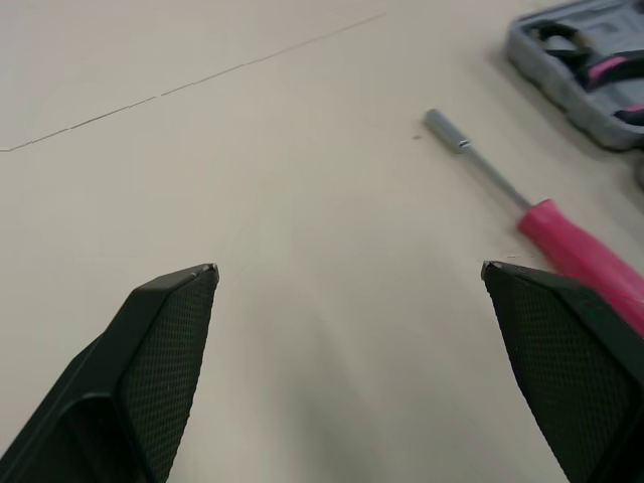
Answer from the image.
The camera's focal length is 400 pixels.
From the viewpoint, the point at [526, 211] is farther than the point at [30, 433] by approximately sixteen centimetres.
Seen from the camera, the point at [522, 237] lies at a depth of twenty-one centimetres.
Of the point at [340, 24] and the point at [582, 134], the one in front from the camera's view is the point at [582, 134].
Measured point to point, the point at [582, 134] and the point at [526, 211] are eight centimetres apart.
Of the point at [590, 314] and the point at [551, 100], the more remote from the camera is the point at [551, 100].
